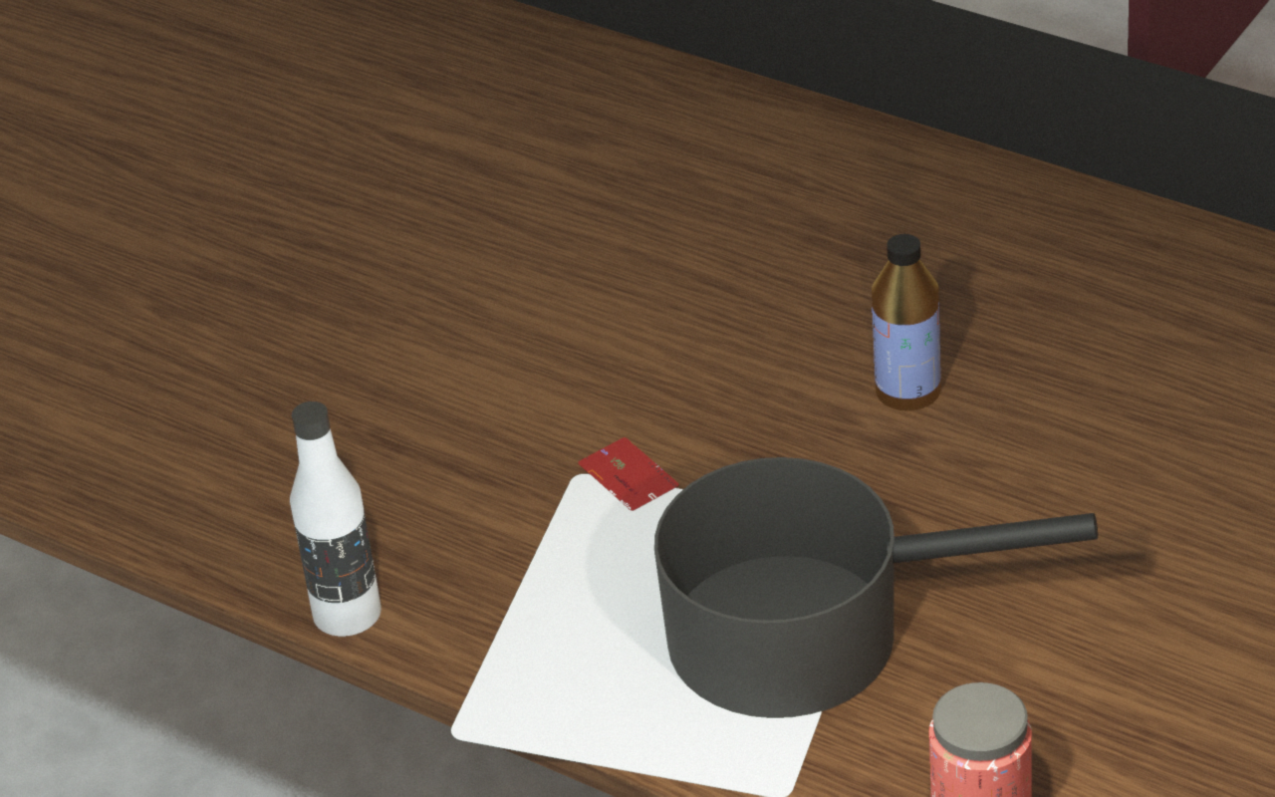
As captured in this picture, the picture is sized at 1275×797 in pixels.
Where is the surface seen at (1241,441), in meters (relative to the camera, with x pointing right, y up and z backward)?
(0.542, -0.039, -2.974)

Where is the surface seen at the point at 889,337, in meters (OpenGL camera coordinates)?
(0.227, 0.055, -2.989)

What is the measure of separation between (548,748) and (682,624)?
153 mm

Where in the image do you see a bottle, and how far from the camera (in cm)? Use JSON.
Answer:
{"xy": [905, 329], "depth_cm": 297.7}

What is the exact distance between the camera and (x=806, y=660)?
2.715 m

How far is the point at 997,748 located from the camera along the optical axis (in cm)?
256.5

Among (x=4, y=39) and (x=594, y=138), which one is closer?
(x=594, y=138)

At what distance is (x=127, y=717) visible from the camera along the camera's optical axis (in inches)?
150.97

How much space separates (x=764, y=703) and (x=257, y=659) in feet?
4.162

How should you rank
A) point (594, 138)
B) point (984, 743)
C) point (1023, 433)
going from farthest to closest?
point (594, 138) → point (1023, 433) → point (984, 743)

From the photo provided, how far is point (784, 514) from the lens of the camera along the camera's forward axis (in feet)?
9.414

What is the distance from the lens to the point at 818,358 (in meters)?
3.106

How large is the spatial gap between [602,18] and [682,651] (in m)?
0.989

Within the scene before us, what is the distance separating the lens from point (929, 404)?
3044mm

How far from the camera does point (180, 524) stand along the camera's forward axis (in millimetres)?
3000

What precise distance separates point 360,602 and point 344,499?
11.5 centimetres

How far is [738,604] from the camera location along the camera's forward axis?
2860mm

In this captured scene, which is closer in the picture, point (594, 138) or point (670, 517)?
point (670, 517)
